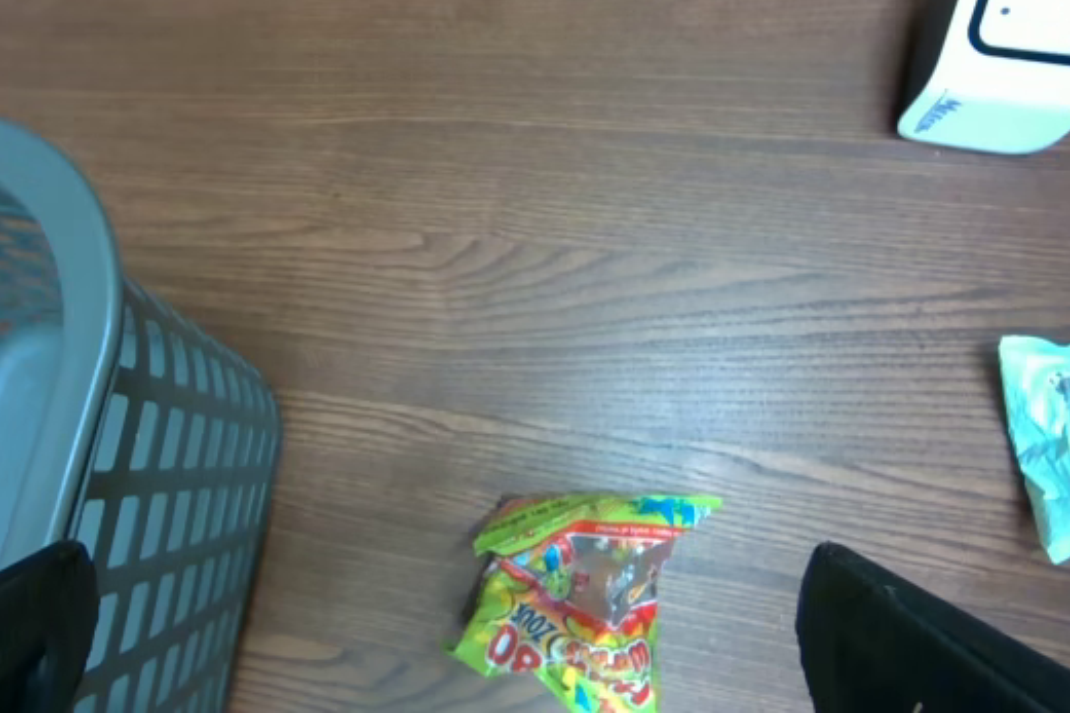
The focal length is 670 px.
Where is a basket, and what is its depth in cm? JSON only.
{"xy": [17, 414], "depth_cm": 48.6}
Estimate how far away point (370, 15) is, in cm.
52.3
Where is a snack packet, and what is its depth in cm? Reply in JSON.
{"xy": [561, 627], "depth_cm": 38.6}
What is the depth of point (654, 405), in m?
0.437
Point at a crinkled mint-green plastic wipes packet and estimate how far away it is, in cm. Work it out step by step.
Position in the image: (1044, 366)
Edge pixels: (1046, 342), (1046, 549)
Size in pixels = 549 - 342 = 207 px
Real size ≈ 11.9 cm
Depth = focal length * real size / size in pixels = 670 * 11.9 / 207 = 38.5 cm
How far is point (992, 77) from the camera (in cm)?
38.1
